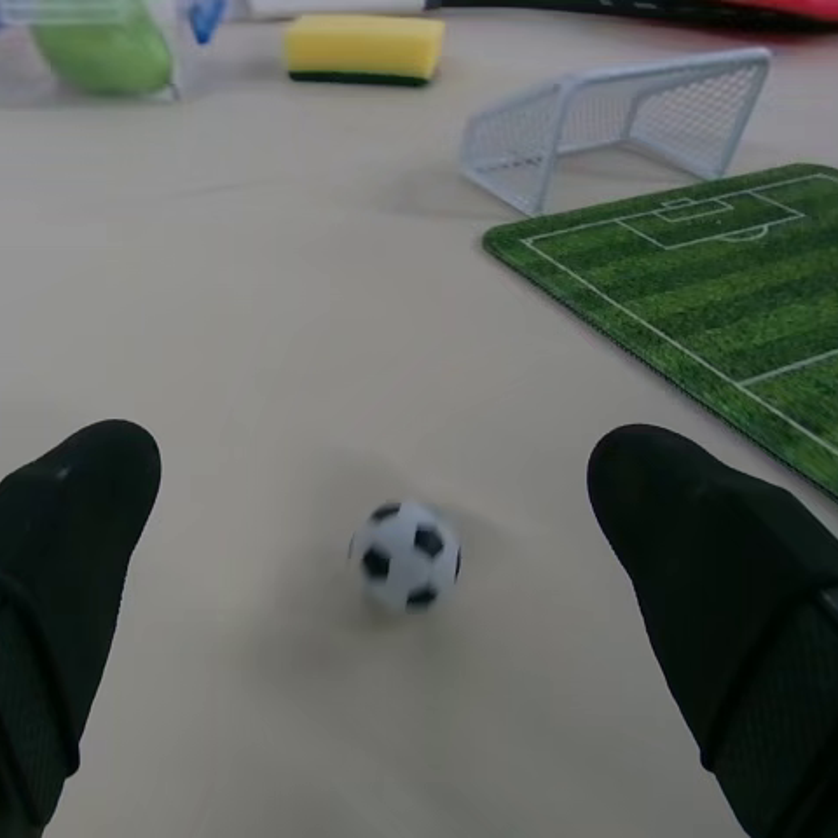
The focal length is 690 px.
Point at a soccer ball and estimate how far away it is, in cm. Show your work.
Position in the image: (407, 556)
Opposite edges: (365, 589), (448, 519)
Size in the image = √((448 - 365)² + (589 - 519)²) = 109 px
True size ≈ 2.3 cm
Depth = focal length × true size / size in the image = 690 × 2.3 / 109 = 14.6 cm
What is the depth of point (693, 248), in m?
0.280
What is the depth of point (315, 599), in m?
0.147
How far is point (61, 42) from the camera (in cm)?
41.9
